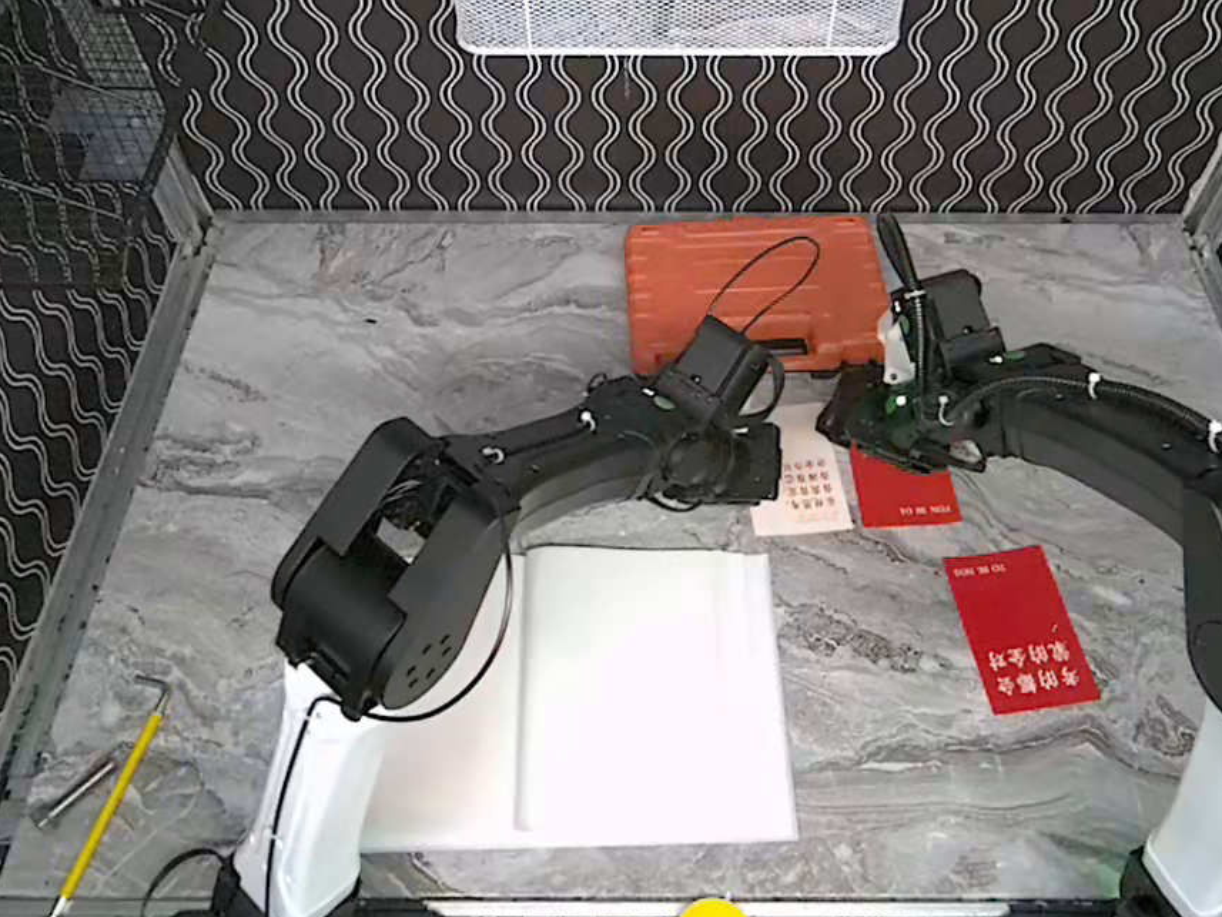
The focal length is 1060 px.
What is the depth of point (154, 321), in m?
1.198
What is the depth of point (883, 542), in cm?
97.8
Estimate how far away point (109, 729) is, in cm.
87.3
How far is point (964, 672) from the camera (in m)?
0.903
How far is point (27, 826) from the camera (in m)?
0.821
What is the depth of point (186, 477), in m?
1.022
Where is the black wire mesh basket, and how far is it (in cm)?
(72, 73), 105.0 cm
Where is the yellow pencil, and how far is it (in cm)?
(76, 882), 79.8 cm
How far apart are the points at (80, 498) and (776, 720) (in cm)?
70.4
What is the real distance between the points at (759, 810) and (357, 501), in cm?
44.9
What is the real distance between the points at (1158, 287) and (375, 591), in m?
0.972
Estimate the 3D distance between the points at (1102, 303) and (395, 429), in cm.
86.4
